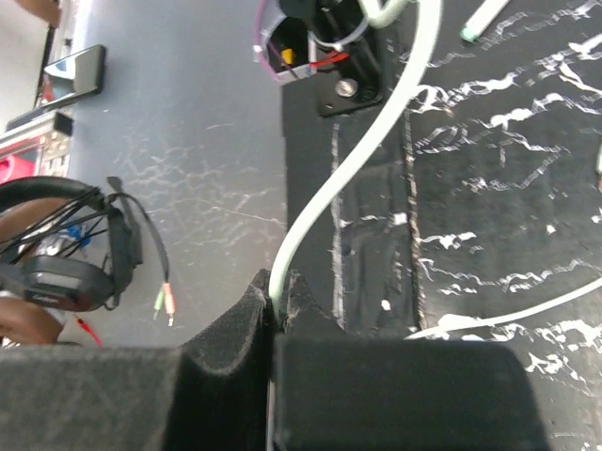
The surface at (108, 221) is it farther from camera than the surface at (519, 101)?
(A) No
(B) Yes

(B) Yes

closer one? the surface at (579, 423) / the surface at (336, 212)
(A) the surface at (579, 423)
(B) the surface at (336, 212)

(A) the surface at (579, 423)

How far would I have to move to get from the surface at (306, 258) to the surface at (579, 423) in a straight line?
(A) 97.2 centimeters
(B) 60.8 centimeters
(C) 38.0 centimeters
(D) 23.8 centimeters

(D) 23.8 centimeters

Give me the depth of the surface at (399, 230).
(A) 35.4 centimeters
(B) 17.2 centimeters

(A) 35.4 centimeters

